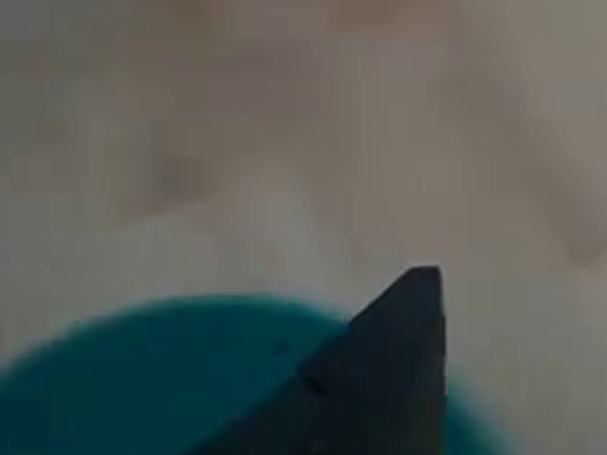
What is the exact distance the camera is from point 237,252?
357 millimetres

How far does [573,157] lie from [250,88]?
0.154m

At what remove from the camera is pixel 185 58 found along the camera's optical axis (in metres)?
0.404

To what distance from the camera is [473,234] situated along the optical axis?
33.7 centimetres

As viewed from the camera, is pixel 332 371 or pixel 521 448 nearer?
pixel 332 371

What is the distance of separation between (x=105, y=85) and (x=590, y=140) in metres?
0.231

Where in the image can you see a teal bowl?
[187,391]

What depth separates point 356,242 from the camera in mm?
347

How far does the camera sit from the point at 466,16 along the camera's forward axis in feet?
1.246

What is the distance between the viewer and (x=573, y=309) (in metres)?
0.315

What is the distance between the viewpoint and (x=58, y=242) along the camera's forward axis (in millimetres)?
378

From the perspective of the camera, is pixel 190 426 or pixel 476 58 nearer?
pixel 190 426

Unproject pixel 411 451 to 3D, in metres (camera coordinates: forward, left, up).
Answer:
(0.083, -0.011, -0.023)

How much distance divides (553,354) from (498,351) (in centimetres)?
2.2

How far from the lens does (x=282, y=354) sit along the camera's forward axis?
0.201m

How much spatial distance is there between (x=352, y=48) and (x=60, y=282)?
165 mm

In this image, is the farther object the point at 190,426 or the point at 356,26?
the point at 356,26

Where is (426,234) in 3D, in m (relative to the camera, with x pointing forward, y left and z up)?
(0.341, -0.053, -0.003)
